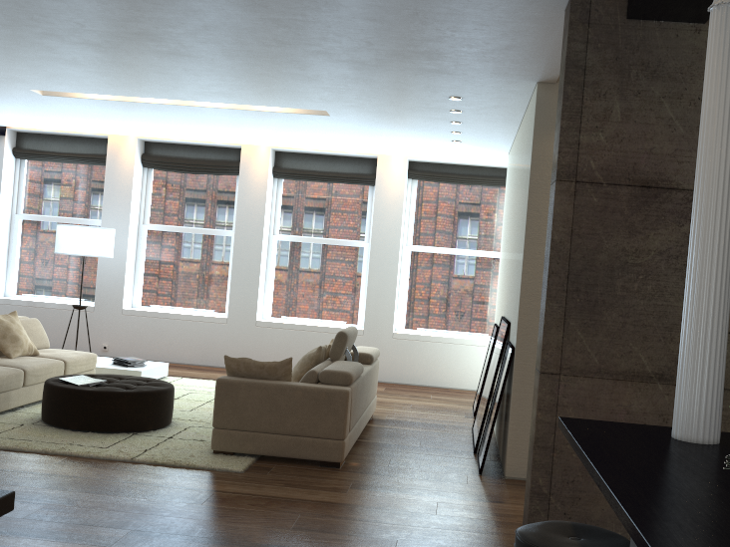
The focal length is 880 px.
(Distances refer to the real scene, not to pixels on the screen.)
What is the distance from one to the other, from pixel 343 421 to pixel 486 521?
150cm

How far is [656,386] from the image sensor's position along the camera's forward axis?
178 inches

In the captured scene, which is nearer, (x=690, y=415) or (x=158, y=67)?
(x=690, y=415)

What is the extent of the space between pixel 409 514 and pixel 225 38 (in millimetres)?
3421

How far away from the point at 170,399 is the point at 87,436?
0.80 m

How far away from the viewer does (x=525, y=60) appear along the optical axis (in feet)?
19.6

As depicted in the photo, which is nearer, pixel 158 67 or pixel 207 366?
pixel 158 67

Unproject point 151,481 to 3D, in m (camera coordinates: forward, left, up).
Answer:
(5.78, 1.38, -1.35)

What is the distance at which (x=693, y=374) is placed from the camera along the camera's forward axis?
10.8ft

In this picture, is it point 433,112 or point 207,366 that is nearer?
point 433,112

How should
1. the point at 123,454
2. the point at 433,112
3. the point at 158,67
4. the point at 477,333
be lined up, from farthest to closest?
1. the point at 477,333
2. the point at 433,112
3. the point at 158,67
4. the point at 123,454

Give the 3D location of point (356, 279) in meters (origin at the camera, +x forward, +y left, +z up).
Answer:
(12.12, 0.11, -0.08)

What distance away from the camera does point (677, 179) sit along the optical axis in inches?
177

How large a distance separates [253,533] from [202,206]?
8059 mm

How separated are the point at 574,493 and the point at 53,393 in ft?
14.5

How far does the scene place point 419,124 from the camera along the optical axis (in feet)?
29.4

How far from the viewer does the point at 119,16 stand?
583 cm

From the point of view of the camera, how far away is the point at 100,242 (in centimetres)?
1101

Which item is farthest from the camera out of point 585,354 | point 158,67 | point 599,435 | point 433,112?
point 433,112

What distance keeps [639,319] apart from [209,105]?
5.80 meters

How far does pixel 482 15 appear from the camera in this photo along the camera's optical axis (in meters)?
5.06

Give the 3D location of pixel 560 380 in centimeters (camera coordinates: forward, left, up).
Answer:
(457, -102, -56)

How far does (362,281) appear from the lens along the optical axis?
12101mm
